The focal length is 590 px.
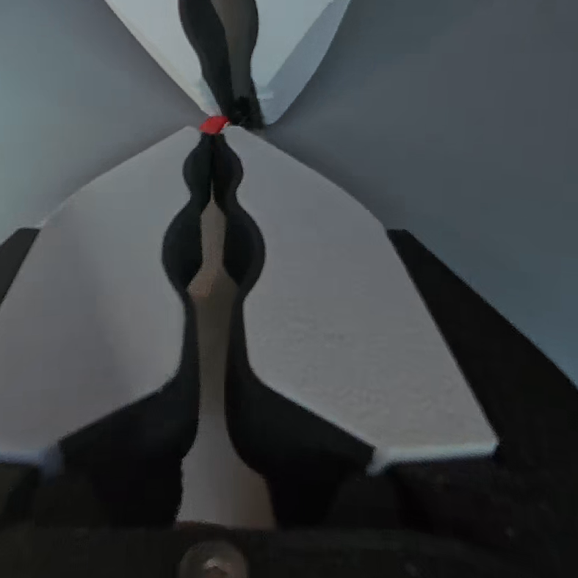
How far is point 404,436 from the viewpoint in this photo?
7.1 centimetres

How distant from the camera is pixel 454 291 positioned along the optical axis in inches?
3.47

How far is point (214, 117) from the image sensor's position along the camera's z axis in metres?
0.140

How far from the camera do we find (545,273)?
0.130 metres

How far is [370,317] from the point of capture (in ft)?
0.274

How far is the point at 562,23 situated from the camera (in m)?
0.130
